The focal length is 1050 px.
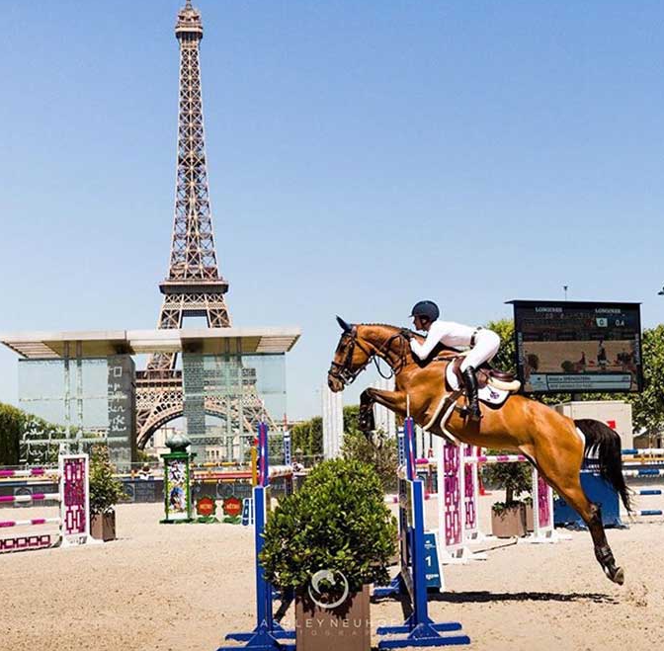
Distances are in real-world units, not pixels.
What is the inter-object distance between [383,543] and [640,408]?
4868 cm

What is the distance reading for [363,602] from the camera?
6.77 meters

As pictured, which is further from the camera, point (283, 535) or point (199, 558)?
point (199, 558)

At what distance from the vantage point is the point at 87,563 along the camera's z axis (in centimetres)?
1389

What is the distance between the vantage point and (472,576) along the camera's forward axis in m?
11.6

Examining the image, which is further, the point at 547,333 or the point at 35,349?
the point at 35,349

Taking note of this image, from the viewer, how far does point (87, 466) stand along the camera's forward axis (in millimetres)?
16666

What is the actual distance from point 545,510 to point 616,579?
19.0 feet

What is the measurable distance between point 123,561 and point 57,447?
1107 inches

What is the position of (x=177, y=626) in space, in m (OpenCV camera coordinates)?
(-1.29, 2.52, 8.72)

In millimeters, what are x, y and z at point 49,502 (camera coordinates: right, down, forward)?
(-9237, 5792, 34211)

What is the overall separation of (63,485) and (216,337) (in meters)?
24.3

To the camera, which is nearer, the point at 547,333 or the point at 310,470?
the point at 310,470

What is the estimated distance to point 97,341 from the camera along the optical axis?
39.9 metres

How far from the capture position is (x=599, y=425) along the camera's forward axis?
32.5 feet

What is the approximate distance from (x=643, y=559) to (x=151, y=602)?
580 centimetres

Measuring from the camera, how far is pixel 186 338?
40633 mm

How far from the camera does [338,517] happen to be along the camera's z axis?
6916 mm

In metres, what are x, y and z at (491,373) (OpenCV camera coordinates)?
(1.38, 0.42, 9.09)

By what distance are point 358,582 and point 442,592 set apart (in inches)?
148

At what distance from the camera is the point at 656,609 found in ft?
29.3

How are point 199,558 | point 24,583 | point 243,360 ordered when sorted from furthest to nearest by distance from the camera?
point 243,360, point 199,558, point 24,583

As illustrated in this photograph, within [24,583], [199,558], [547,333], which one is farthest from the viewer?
[547,333]
